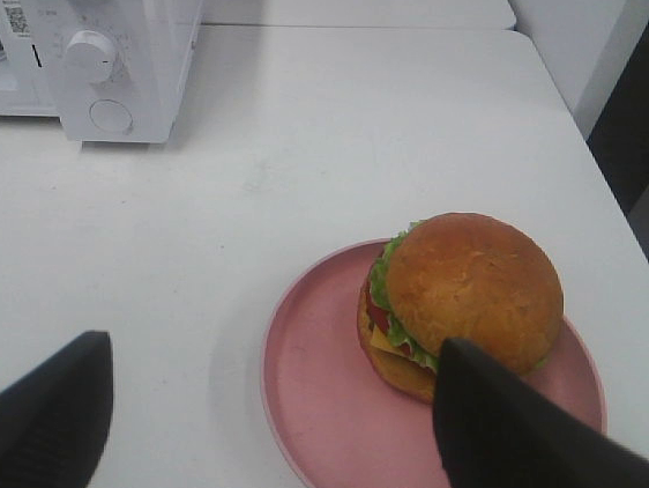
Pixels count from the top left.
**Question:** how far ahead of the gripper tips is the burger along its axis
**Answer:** 6.8 in

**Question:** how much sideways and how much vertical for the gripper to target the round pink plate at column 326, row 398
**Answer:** 1.3 in right and 6.4 in down

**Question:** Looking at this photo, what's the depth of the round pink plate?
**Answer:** 14.5 in

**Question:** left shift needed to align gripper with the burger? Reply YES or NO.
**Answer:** NO

